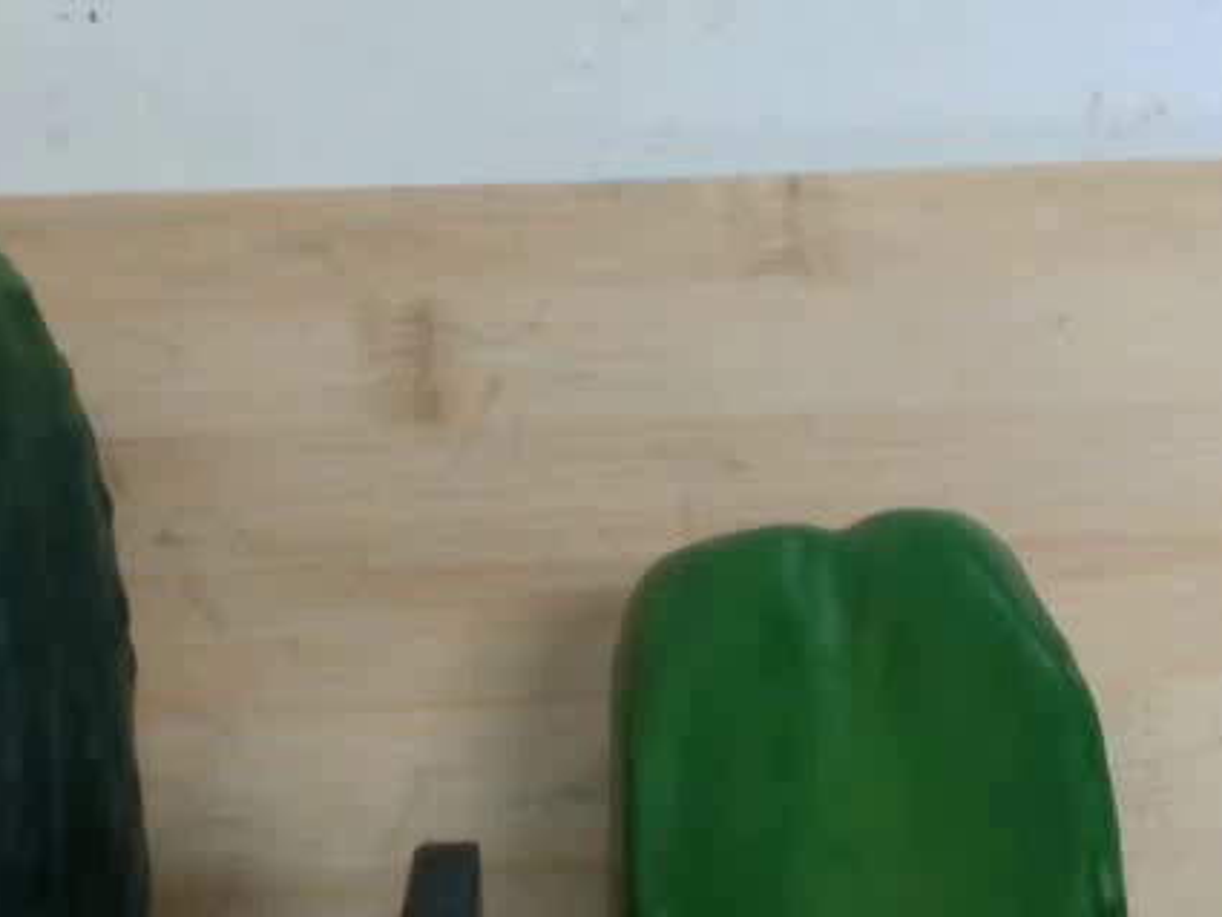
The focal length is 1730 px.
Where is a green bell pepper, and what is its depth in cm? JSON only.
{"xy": [872, 878], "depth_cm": 20.1}
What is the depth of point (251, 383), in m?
0.285
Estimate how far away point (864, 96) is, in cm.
31.8
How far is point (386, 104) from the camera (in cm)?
31.5
